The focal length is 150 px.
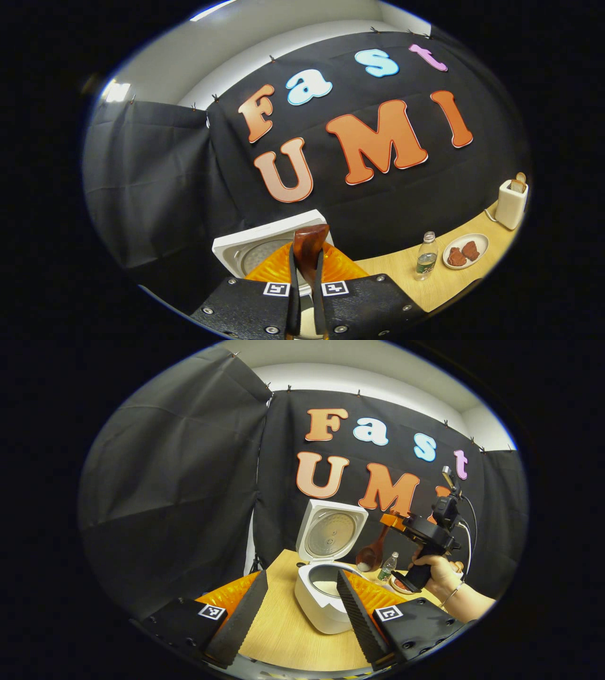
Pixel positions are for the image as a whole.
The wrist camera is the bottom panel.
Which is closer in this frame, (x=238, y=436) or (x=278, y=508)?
(x=238, y=436)

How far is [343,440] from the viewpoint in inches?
32.98

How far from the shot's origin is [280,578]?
61.8 cm

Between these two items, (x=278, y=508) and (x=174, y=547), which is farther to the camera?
(x=278, y=508)

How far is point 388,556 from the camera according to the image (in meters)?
0.857

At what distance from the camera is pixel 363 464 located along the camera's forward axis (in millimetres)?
831

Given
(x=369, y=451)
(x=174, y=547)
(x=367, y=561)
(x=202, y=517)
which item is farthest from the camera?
(x=369, y=451)

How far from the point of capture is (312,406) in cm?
84.4

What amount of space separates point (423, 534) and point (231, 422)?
94.3 centimetres

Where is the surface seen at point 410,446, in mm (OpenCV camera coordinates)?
(727, -500, 716)

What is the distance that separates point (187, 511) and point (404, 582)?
2.505ft

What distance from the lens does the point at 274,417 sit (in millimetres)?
909

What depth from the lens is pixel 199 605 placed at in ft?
0.202

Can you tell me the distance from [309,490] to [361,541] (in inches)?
19.65

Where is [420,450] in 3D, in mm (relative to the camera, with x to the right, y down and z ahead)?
(811, -481, 696)

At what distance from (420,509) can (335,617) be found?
910 mm

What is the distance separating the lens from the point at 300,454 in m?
0.928
